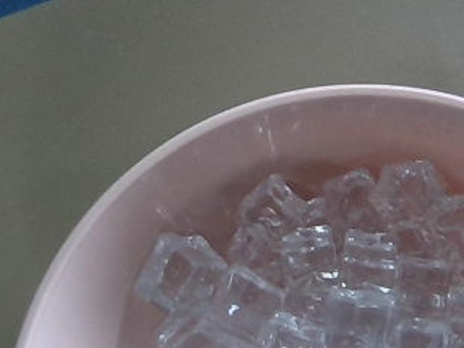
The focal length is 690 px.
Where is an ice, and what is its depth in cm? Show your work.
Location: (180, 272)
Opposite edges: (163, 309), (201, 236)
Size in pixels = √((201 − 163)² + (309 − 236)²) = 82 px
Real size ≈ 2.9 cm
Distance = focal length × real size ÷ size in pixels = 690 × 2.9 ÷ 82 = 24.4 cm
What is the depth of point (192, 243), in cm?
25.0
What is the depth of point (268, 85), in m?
0.296
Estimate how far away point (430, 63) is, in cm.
28.8
